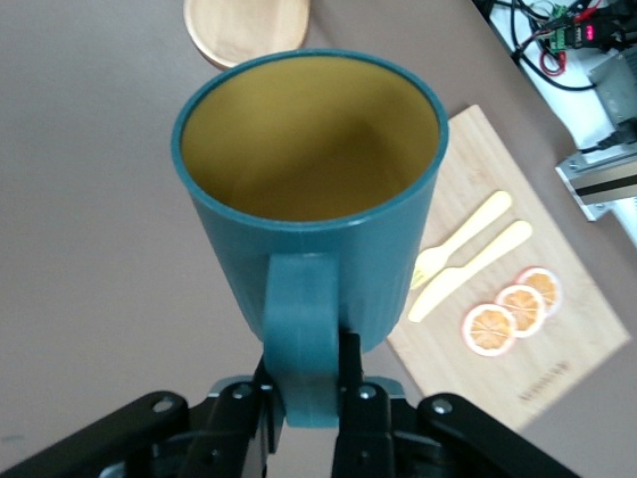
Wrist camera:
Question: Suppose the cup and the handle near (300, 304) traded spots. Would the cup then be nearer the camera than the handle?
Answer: yes

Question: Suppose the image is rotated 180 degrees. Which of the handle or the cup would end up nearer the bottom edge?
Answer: the cup

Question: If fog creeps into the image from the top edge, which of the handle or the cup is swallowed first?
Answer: the cup

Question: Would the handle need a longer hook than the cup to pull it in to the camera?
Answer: no

